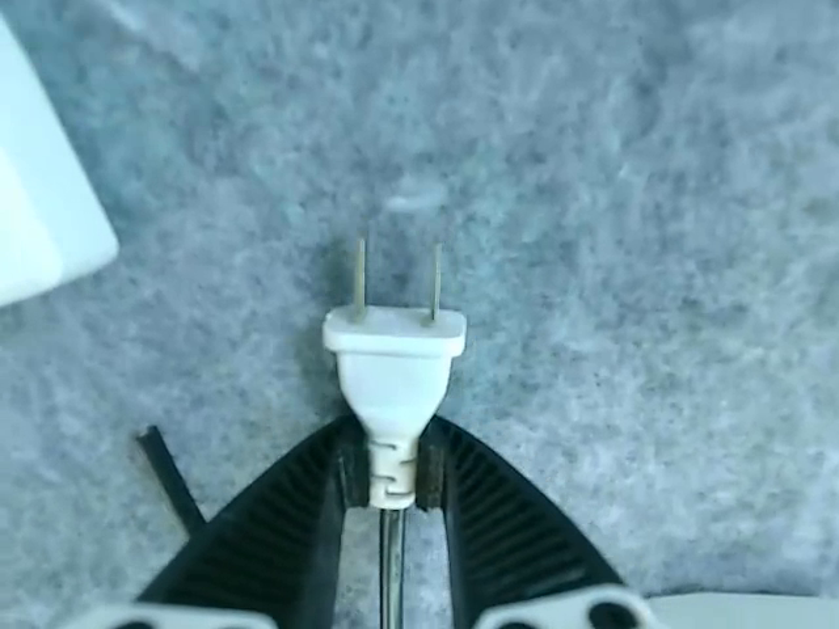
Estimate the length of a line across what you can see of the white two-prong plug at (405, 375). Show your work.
Physical size ≈ 2.2 cm
Edge pixels: (336, 353), (445, 389)
Size in pixels = √((445 − 336)² + (389 − 353)²) = 115 px
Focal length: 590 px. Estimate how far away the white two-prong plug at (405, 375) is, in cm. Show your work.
Distance = focal length × physical size / size in pixels = 590 × 2.2 / 115 = 11.3 cm
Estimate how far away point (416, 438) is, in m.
0.12
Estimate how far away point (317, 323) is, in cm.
12.4
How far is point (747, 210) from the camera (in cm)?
11.7
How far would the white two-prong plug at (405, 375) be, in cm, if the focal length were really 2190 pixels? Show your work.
Distance = focal length × physical size / size in pixels = 2190 × 2.2 / 115 = 41.9 cm
